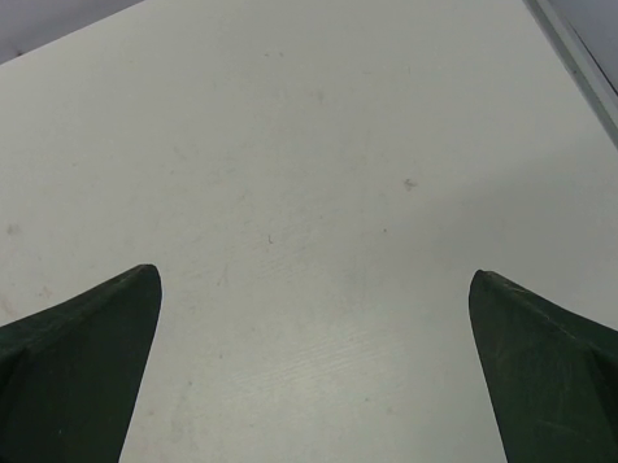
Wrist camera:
Depth estimate for the spot at x=244, y=165, please.
A. 936mm
B. 529mm
Answer: B. 529mm
I need to know: is the spot at x=400, y=175 over 300mm from the camera?
A. No
B. Yes
Answer: B. Yes
Tell me the distance between the camera and the spot at x=486, y=256.
A. 751mm
B. 256mm
C. 438mm
D. 1287mm
Answer: C. 438mm
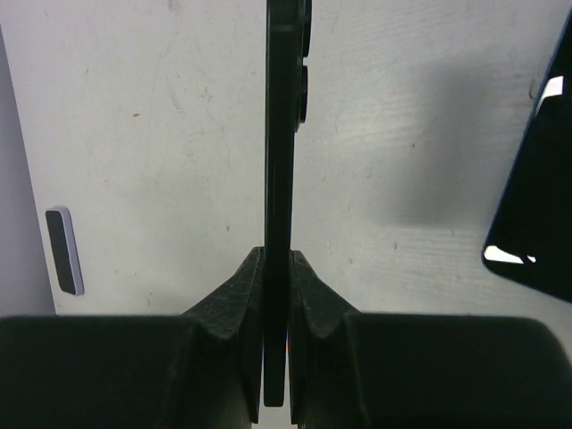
Depth estimate for the spot at x=393, y=103, please.
A. 370mm
B. 224mm
C. 612mm
D. 135mm
Answer: B. 224mm
I need to know: is the spot at x=339, y=73 over 500mm from the camera?
A. No
B. Yes
Answer: A. No
Tell me the distance between the camera and the spot at x=126, y=79.
A. 127mm
B. 71mm
C. 404mm
D. 226mm
Answer: C. 404mm
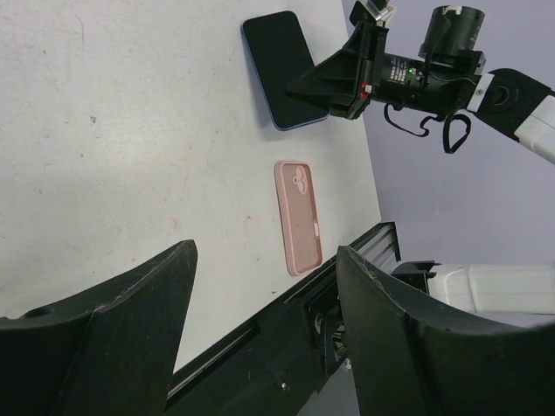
Depth estimate for the spot at x=529, y=265, please.
A. 807mm
B. 1671mm
C. 390mm
Answer: C. 390mm
I need to know: is the spot at x=186, y=370 over 400mm from the camera?
A. Yes
B. No
Answer: B. No
Tell me the distance between the camera and the spot at x=516, y=119.
A. 360mm
B. 729mm
Answer: A. 360mm
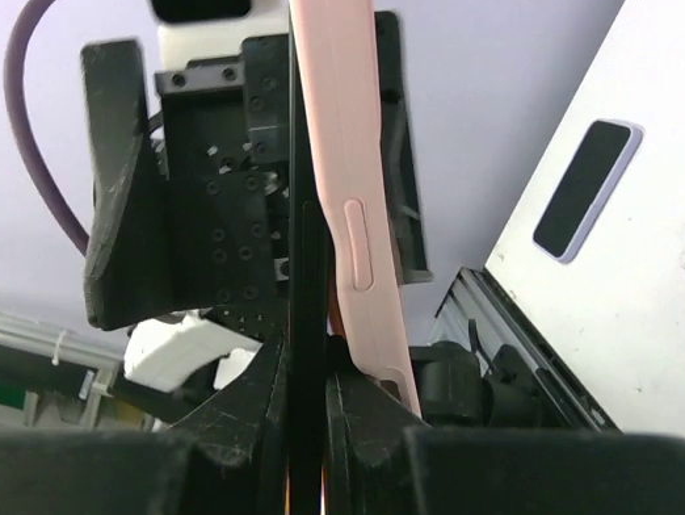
Depth estimate for the spot at x=656, y=414, please.
A. 57mm
B. 211mm
C. 110mm
D. 403mm
Answer: D. 403mm
I need to know: is the spot at x=21, y=331 over 300mm from the camera?
A. Yes
B. No
Answer: A. Yes
Tell me the distance between the camera and the spot at x=576, y=116.
A. 2376mm
B. 1219mm
C. 625mm
Answer: C. 625mm
